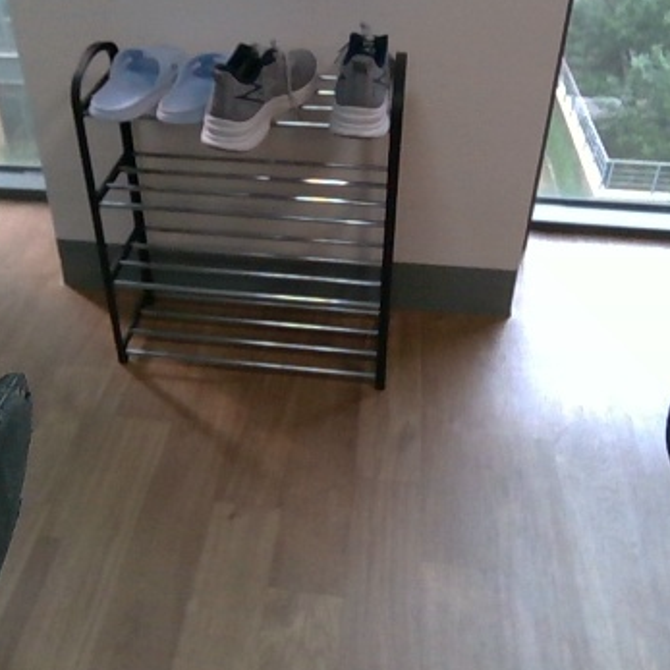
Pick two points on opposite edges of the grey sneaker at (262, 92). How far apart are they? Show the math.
Real span: about 15.8 cm
Opposite edges: (249, 147), (274, 46)
Span in pixels = sqrt((274 - 249)^2 + (147 - 46)^2) = 104 px
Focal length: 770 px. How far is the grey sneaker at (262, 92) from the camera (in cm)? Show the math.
Distance = focal length * real span / span in pixels = 770 * 15.8 / 104 = 117.0 cm
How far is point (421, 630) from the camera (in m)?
0.929
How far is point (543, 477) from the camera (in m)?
1.104
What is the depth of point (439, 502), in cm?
107.3
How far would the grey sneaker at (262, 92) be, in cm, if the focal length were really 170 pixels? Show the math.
Distance = focal length * real span / span in pixels = 170 * 15.8 / 104 = 25.8 cm
